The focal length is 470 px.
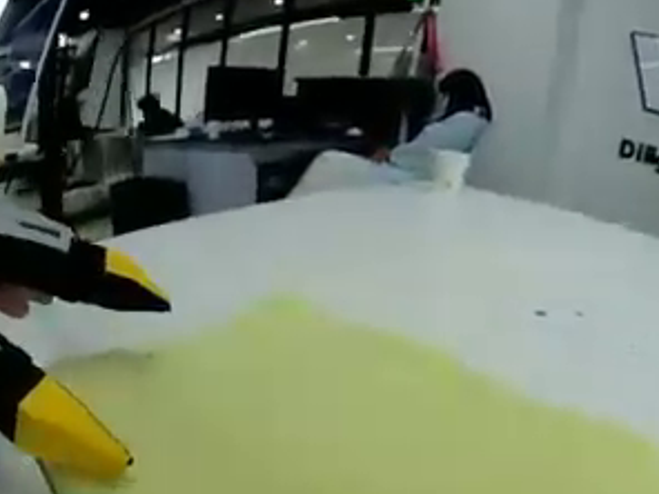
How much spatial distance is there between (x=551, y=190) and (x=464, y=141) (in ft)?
2.446

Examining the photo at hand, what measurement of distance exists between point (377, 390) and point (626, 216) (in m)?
2.456

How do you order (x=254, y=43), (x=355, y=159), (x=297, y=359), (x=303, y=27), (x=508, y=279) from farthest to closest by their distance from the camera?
(x=254, y=43) > (x=303, y=27) > (x=355, y=159) > (x=508, y=279) > (x=297, y=359)

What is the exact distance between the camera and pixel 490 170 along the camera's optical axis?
2437 millimetres

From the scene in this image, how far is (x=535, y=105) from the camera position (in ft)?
7.352

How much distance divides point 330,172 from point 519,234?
1.537m

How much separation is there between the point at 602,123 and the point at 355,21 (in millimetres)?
2332

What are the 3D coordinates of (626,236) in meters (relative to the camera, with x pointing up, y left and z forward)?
(0.039, -0.504, 0.700)

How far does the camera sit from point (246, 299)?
1.207 feet

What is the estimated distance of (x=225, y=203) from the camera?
2287 mm

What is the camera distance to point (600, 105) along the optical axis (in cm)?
216.4

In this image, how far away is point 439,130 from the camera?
1959 millimetres

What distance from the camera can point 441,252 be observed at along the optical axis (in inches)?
19.92

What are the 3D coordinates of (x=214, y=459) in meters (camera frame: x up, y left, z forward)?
(-0.087, 0.053, 0.184)

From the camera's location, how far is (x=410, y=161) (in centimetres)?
199.5

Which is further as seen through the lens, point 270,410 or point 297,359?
point 297,359

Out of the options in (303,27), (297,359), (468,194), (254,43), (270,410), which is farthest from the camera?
(254,43)

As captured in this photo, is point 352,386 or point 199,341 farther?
point 199,341

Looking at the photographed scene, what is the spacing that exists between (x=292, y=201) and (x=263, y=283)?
1.195ft

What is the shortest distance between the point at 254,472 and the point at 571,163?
2.581 metres

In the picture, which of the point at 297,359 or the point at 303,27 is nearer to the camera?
the point at 297,359

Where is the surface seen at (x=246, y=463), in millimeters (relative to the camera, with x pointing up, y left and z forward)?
(-89, 39, 182)

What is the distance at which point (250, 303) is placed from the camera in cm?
35.7
